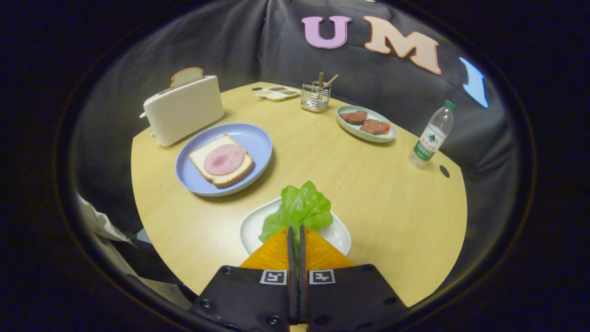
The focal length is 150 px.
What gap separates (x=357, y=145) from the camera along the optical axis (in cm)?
36.8

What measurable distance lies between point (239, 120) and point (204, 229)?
14.06 inches

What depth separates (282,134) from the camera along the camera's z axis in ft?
1.218

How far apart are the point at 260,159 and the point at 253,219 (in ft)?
0.448

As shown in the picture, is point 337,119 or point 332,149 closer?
point 332,149

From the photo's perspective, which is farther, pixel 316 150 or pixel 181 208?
pixel 316 150

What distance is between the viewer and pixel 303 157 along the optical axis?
0.319 metres

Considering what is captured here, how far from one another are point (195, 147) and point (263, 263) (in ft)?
1.074

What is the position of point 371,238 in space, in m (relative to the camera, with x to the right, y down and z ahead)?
(0.118, 0.125, 0.206)

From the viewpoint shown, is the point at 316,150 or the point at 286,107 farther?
the point at 286,107

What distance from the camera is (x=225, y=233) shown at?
19.3 cm

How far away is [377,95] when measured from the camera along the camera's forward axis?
0.535 meters

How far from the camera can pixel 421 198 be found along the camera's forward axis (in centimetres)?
26.1

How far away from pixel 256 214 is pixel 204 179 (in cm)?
13.4

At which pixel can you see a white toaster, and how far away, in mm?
(184, 110), 271 mm

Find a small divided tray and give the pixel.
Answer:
(276, 93)

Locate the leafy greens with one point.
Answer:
[300, 210]

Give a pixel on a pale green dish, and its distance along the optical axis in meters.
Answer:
[366, 133], 0.352 meters

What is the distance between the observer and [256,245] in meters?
0.180

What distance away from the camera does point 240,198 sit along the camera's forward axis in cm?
23.9

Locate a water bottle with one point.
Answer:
[431,136]

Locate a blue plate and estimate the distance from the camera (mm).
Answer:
(258, 138), 321 mm

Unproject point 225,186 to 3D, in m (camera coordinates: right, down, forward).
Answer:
(-0.125, 0.028, 0.234)
